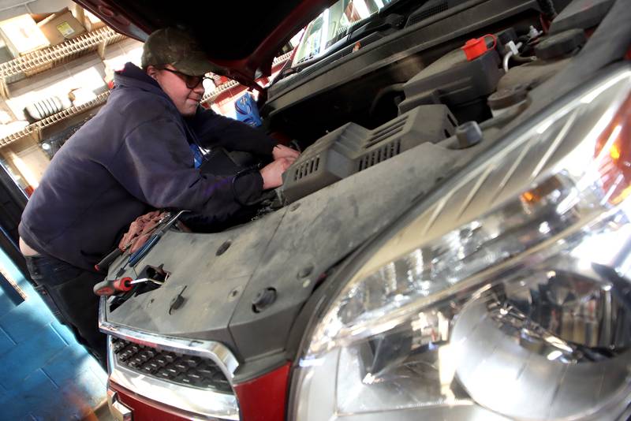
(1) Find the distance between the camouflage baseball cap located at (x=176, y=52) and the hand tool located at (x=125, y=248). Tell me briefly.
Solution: Around 0.67 m.
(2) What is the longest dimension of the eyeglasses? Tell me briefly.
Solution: Roughly 0.18 m.
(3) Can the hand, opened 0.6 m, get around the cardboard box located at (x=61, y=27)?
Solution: Yes
